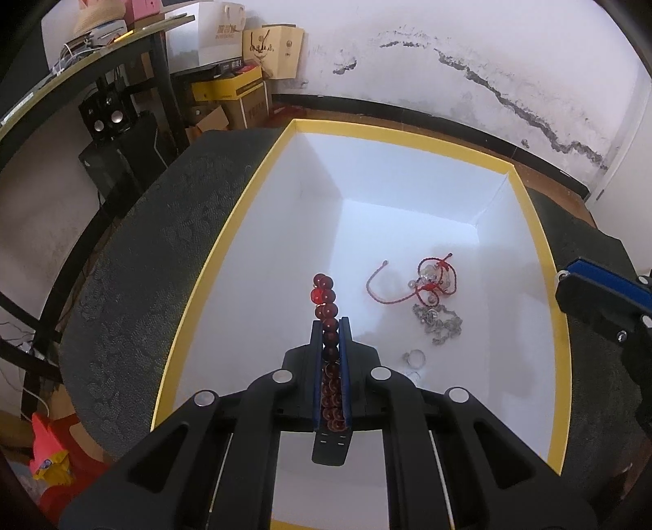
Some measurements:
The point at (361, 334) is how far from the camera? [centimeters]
I'd say 21.5 cm.
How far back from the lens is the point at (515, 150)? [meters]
Close to 1.153 m.
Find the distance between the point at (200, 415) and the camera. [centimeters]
5.7 cm from the camera.
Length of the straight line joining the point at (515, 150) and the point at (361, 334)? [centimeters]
Somewhere around 172.2 cm.
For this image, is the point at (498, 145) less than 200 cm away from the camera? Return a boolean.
True
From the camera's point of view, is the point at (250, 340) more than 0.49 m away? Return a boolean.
False
